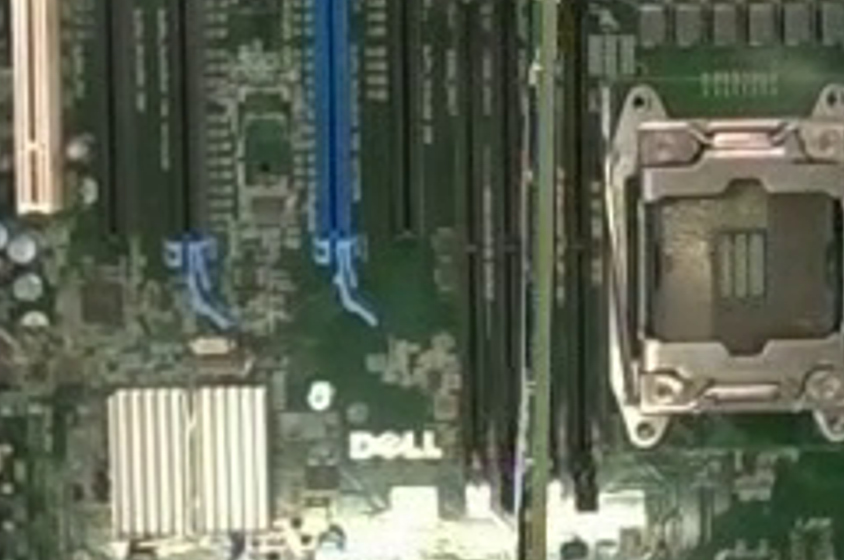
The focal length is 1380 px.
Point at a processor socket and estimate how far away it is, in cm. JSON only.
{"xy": [744, 253], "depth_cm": 39.6}
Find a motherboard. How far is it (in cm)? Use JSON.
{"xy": [506, 159], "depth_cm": 39.4}
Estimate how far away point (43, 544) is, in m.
0.396
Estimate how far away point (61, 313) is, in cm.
39.4
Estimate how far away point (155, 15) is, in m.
0.392
